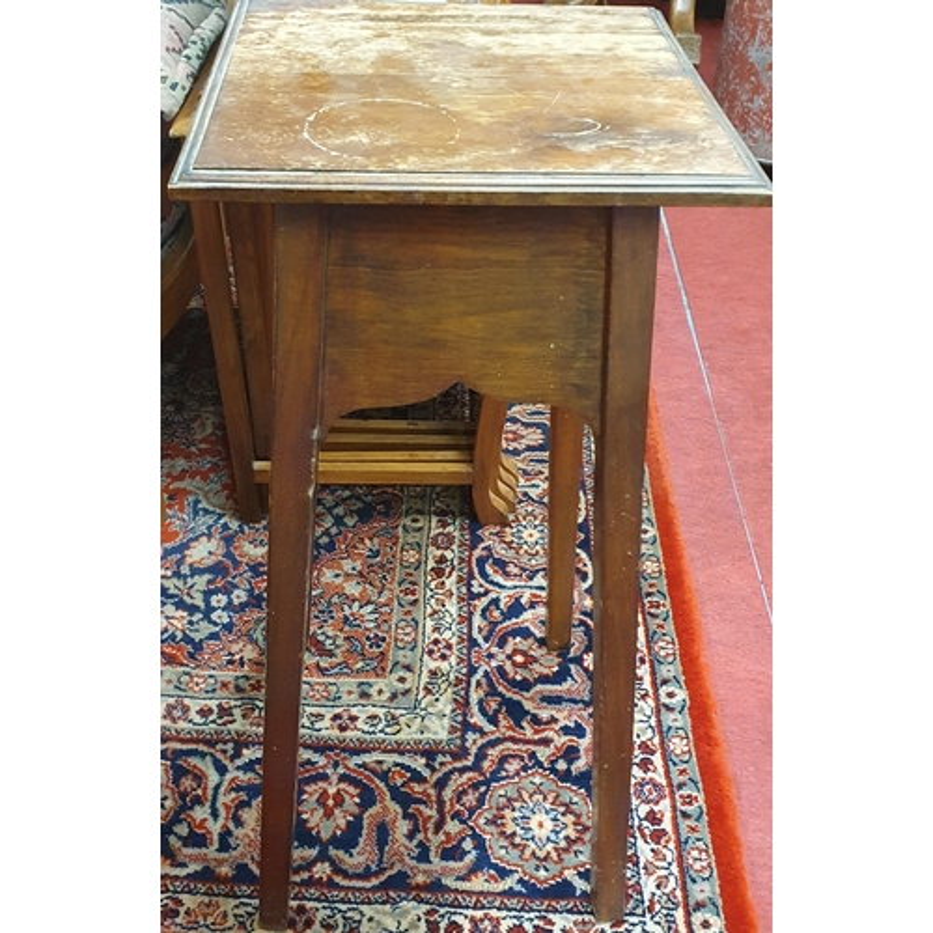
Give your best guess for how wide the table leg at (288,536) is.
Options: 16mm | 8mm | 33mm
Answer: 33mm
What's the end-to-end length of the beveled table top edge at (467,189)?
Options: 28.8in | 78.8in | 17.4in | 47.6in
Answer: 17.4in
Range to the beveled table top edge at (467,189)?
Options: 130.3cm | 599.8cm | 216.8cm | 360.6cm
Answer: 130.3cm
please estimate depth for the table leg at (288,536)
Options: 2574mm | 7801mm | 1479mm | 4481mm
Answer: 1479mm
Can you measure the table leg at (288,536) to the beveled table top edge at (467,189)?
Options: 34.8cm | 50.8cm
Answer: 34.8cm
